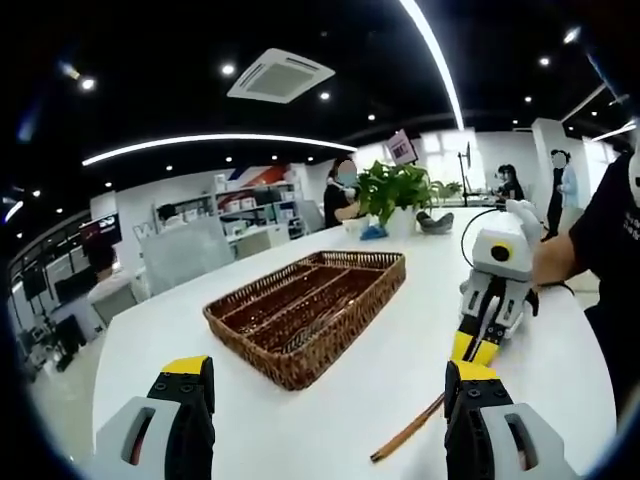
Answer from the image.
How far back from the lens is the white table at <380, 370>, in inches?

7.9 inches

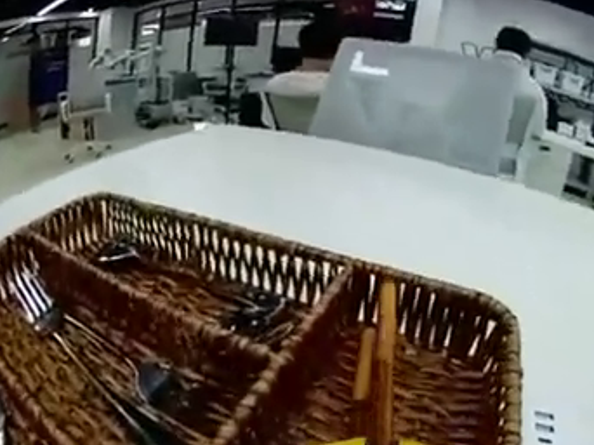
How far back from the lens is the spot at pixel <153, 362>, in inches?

7.3 inches

